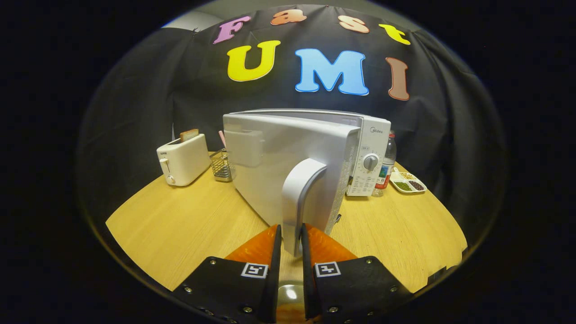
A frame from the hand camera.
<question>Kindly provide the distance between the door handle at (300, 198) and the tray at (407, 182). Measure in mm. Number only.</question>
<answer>513</answer>
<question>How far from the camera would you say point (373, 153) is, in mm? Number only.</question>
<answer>302</answer>
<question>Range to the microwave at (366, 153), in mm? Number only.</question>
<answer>303</answer>
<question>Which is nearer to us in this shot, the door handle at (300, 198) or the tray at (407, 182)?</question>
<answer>door handle</answer>
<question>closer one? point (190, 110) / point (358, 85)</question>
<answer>point (358, 85)</answer>
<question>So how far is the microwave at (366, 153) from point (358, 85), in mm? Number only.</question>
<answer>478</answer>
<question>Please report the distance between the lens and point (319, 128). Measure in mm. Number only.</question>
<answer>115</answer>
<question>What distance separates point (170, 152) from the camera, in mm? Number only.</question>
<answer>348</answer>
